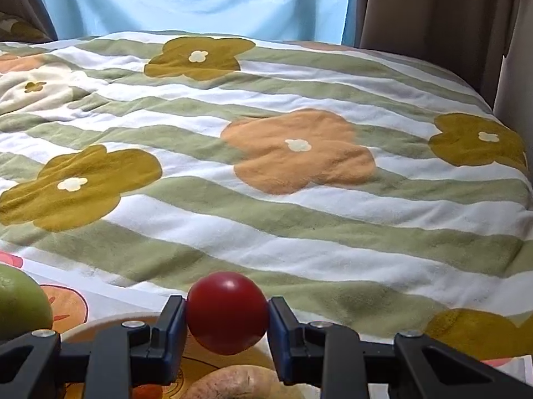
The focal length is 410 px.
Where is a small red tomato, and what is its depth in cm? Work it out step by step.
Pixel: (225, 306)
Edges: (227, 271), (227, 355)
Apparent size = 355 - 271 = 84 px
Real size ~ 2.9 cm
Distance from the camera = focal length * real size / apparent size = 410 * 2.9 / 84 = 14.2 cm
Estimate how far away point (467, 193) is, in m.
0.609
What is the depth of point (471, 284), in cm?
49.0
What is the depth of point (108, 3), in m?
1.406
